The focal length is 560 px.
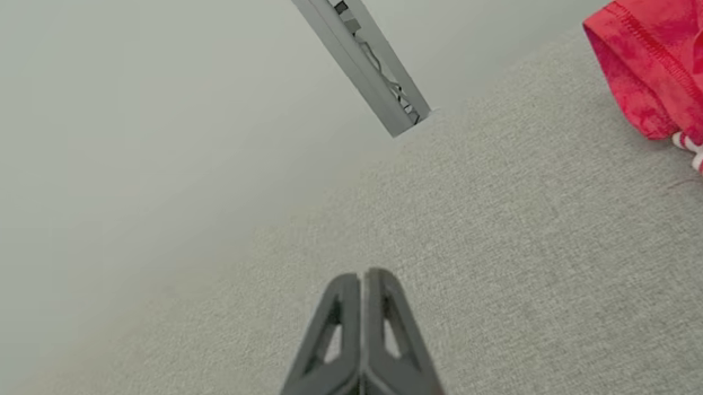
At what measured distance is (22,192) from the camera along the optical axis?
0.843 meters

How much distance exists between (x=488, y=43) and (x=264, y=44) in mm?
288

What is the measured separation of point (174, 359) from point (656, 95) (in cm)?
35.3

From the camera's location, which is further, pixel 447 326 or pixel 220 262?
pixel 220 262

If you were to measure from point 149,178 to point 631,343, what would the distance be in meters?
0.751

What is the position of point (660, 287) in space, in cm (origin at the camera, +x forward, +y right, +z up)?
(21.3, 12.0, -3.5)

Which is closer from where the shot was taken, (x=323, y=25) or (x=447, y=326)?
(x=447, y=326)

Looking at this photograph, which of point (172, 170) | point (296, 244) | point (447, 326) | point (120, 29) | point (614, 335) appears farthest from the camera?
point (172, 170)

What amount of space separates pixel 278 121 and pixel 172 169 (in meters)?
0.177

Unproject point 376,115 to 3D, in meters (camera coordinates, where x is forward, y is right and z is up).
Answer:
(0.786, 0.034, 0.113)

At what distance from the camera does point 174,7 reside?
0.710m

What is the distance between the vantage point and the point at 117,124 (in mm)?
788

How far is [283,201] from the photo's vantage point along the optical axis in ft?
2.768

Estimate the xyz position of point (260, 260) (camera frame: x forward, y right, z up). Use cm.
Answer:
(44.9, -7.5, -5.1)

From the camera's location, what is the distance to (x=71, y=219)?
86.6 cm

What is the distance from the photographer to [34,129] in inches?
31.15

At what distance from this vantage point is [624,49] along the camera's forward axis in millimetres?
276

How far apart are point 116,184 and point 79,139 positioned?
0.082 metres

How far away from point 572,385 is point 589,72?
23.0cm

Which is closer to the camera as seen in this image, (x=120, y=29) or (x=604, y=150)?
(x=604, y=150)

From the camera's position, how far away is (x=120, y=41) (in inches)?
28.80

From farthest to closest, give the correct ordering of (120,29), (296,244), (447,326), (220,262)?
(120,29), (220,262), (296,244), (447,326)

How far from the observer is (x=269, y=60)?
0.744 meters
